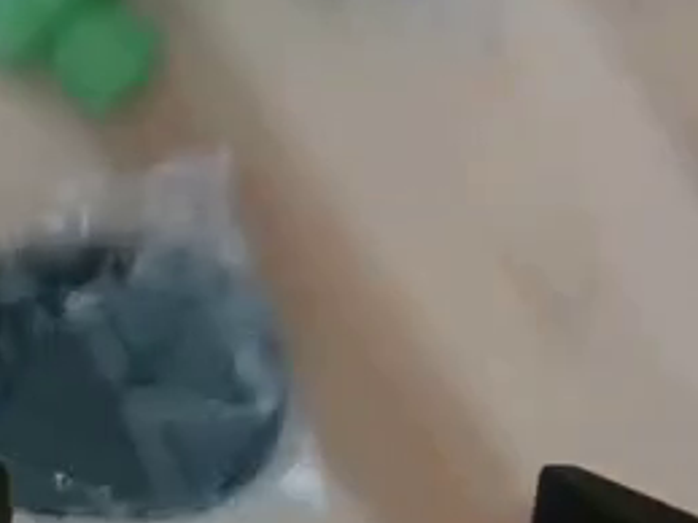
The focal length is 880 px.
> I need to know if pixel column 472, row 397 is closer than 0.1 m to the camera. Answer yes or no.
No.
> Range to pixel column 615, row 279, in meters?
The camera sees pixel column 615, row 279 at a depth of 0.218 m.
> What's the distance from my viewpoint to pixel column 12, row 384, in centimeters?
Pixel column 12, row 384 has a depth from the camera of 19.9 cm.
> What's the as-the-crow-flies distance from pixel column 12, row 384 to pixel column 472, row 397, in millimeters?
Pixel column 472, row 397 lies at a distance from pixel column 12, row 384 of about 113 mm.
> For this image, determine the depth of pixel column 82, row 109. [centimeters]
From the viewpoint of this photo, pixel column 82, row 109 is 19.4 cm away.
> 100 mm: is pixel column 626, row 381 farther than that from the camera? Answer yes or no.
Yes.
